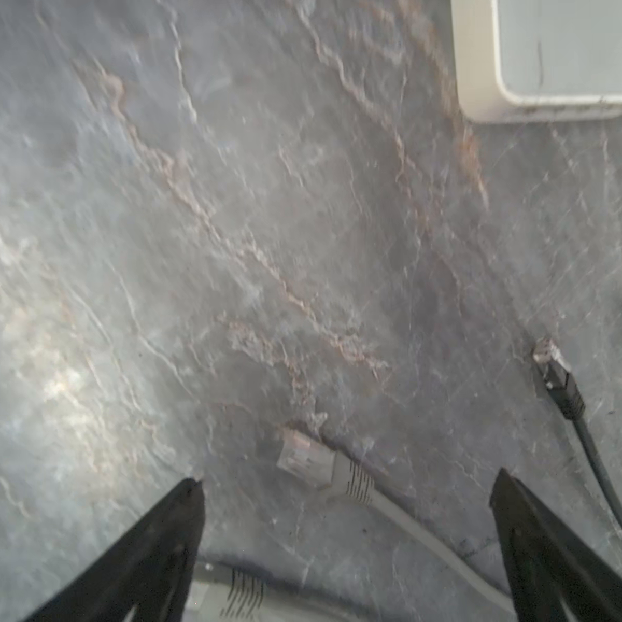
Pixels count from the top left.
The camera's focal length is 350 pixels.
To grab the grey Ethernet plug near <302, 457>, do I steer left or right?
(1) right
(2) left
2

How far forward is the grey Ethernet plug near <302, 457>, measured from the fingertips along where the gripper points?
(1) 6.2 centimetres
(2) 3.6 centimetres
2

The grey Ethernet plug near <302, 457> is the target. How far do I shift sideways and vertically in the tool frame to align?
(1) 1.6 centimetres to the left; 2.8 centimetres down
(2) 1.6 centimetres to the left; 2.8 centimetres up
1

